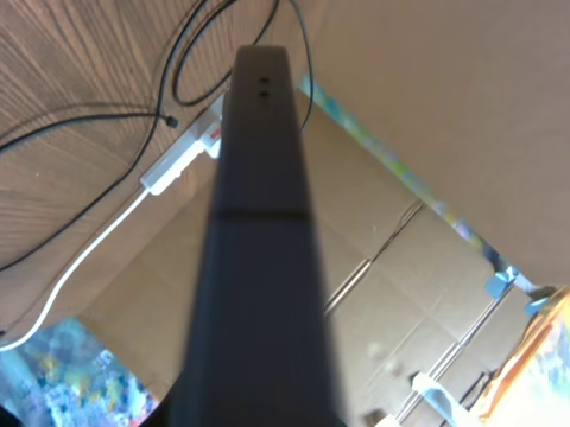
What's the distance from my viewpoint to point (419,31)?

Maybe 24.6 inches.

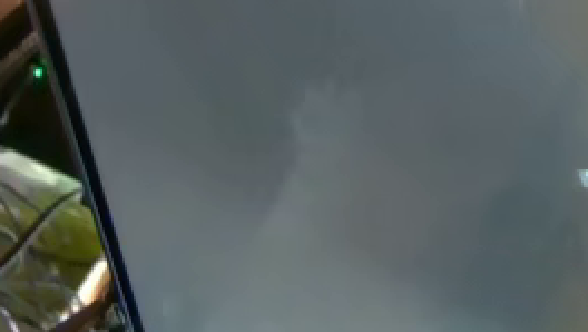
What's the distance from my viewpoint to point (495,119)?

Maybe 2.7 inches.

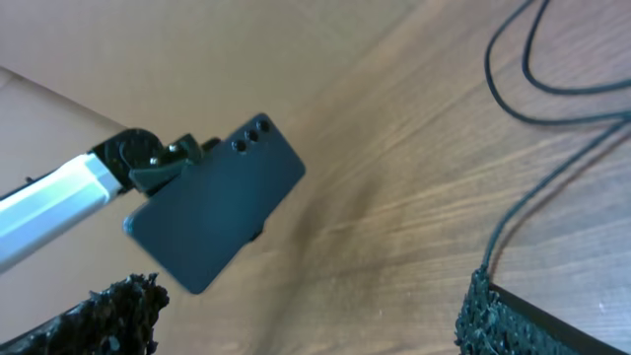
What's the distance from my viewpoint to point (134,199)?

Maybe 38.8 inches.

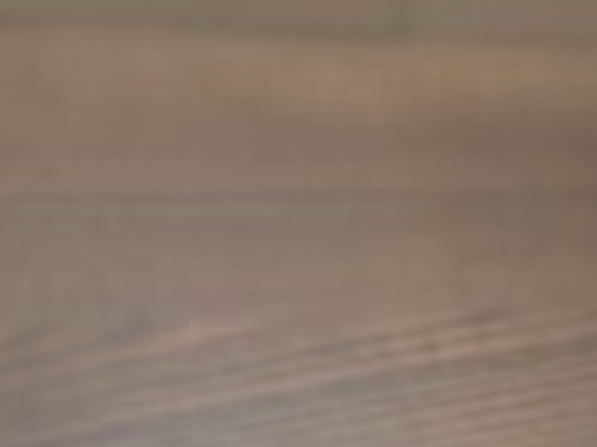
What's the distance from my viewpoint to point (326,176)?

Maybe 21.4 inches.

